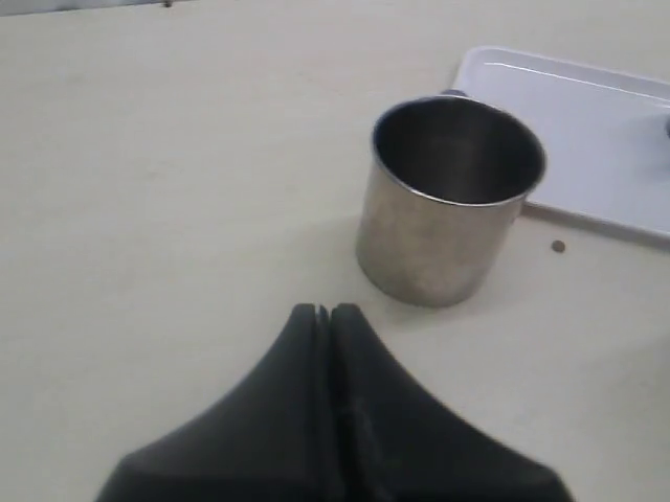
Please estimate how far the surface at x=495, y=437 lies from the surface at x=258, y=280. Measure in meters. 0.138 m
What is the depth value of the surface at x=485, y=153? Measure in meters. 0.262 m
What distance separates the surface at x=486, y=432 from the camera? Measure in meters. 0.229 m
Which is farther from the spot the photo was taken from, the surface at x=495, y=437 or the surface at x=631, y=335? The surface at x=631, y=335
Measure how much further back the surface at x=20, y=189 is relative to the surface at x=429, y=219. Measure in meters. 0.087 m
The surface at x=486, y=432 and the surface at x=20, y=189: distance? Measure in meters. 0.292 m
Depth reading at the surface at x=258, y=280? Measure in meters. 0.278 m
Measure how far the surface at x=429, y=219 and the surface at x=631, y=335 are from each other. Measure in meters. 0.133 m
